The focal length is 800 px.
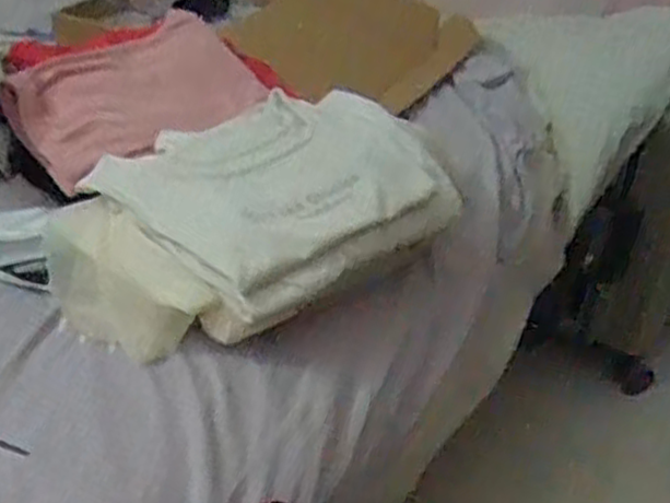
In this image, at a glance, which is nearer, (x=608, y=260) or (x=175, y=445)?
(x=175, y=445)

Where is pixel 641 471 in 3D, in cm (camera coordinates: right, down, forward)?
(56.4, 40.6, 147.8)

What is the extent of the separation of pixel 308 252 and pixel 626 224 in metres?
0.828

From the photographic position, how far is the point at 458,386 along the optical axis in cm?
96.2

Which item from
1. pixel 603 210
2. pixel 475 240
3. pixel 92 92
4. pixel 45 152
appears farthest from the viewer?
pixel 603 210

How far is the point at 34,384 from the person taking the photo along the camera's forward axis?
0.683 metres

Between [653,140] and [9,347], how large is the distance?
0.954 meters

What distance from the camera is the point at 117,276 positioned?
731 millimetres

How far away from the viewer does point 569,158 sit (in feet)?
3.918

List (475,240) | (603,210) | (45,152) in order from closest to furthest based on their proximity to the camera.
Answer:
(45,152), (475,240), (603,210)

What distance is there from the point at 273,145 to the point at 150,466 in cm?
33.7

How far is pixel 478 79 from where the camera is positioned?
1.260 metres

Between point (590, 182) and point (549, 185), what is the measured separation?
0.082 m

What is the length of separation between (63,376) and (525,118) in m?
0.847

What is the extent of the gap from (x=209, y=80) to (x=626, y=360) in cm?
88.3

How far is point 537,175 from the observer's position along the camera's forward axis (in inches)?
45.90

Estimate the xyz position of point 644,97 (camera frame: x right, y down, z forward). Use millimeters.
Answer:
(477, -237, 1249)

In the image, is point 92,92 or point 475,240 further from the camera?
point 475,240

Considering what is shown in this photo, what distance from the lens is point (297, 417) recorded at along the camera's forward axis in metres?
0.692

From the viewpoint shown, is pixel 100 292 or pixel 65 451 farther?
pixel 100 292

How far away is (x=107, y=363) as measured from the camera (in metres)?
0.694

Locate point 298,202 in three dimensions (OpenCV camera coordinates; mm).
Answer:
(-33, -45, 746)

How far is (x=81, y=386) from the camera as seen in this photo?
675mm
